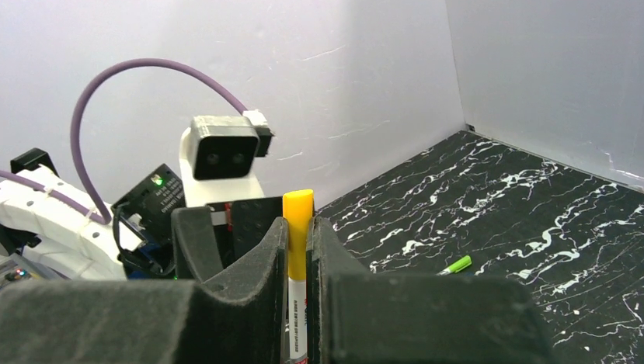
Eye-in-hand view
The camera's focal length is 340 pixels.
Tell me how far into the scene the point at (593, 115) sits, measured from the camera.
592 mm
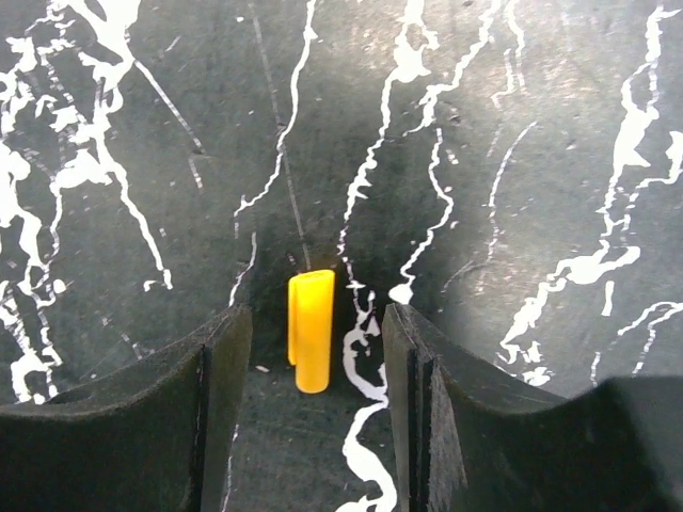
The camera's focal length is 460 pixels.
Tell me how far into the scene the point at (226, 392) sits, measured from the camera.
117 mm
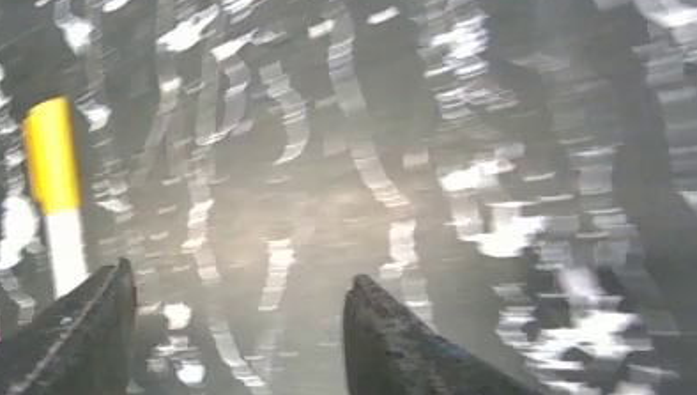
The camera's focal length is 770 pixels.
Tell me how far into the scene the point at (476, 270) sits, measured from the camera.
317 mm
